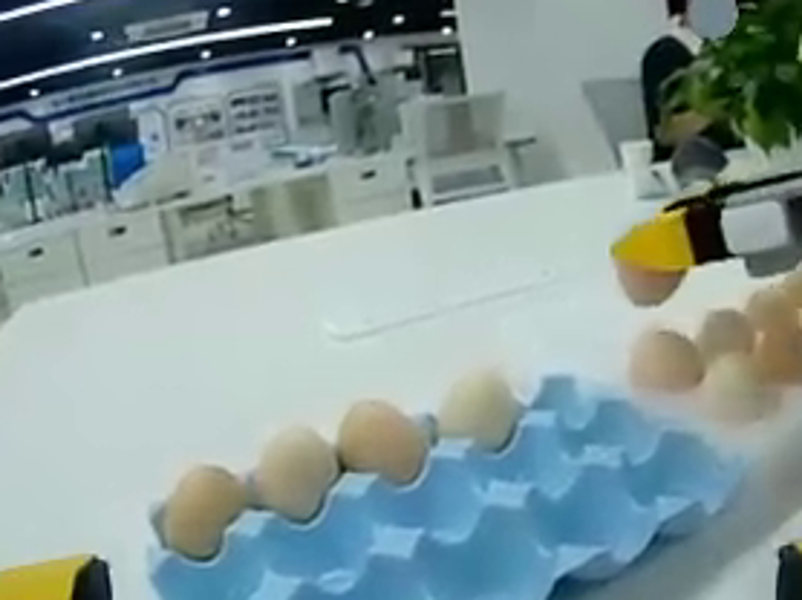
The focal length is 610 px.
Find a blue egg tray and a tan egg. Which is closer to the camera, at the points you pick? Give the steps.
Blue egg tray: pixel (338, 598), depth ≈ 19.5 cm
Tan egg: pixel (379, 439), depth ≈ 27.3 cm
Compare the depths: 19.5 < 27.3
Closer to the camera: blue egg tray
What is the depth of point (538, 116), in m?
3.742
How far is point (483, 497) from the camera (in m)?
0.234
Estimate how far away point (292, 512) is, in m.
0.245
